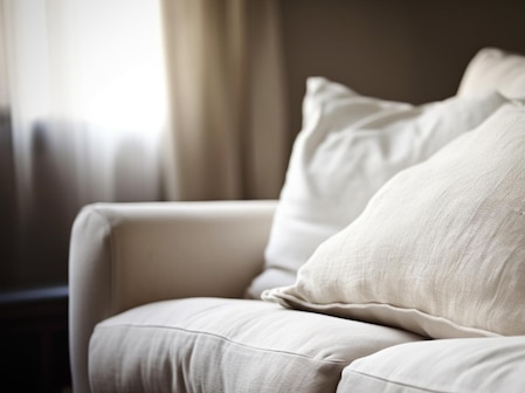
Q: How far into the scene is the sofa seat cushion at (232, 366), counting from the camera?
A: 2.201 m
